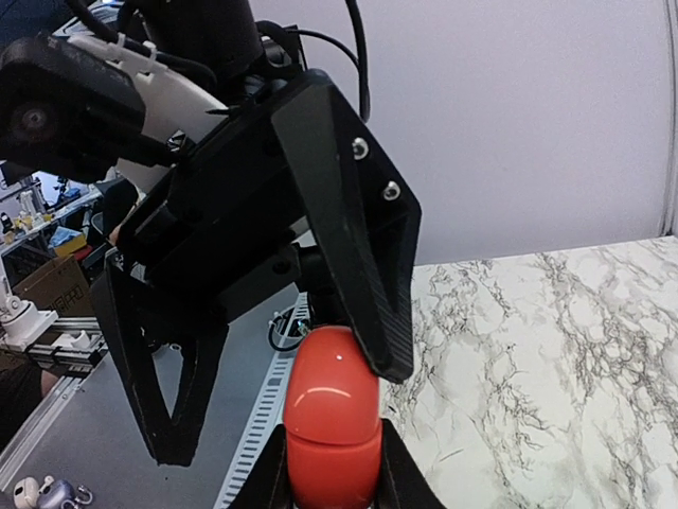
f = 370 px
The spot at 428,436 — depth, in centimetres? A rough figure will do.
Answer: 36 centimetres or so.
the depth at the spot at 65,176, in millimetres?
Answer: Maybe 94 millimetres.
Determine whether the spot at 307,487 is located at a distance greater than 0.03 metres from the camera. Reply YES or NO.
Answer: YES
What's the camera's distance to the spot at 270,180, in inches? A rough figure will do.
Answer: The spot at 270,180 sits about 5 inches away.
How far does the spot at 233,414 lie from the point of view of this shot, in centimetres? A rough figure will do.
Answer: I'd say 45 centimetres.
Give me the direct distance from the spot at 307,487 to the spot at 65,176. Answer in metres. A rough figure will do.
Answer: I'd say 0.11 metres.
